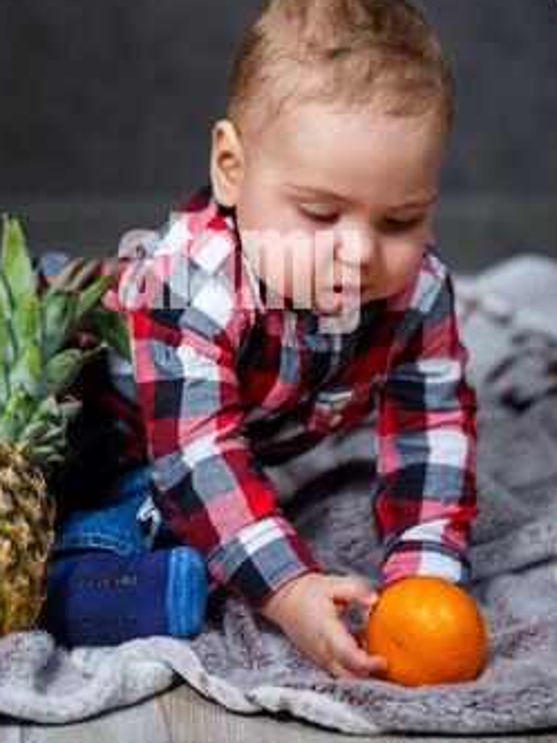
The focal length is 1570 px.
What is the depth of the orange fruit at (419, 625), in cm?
139.6
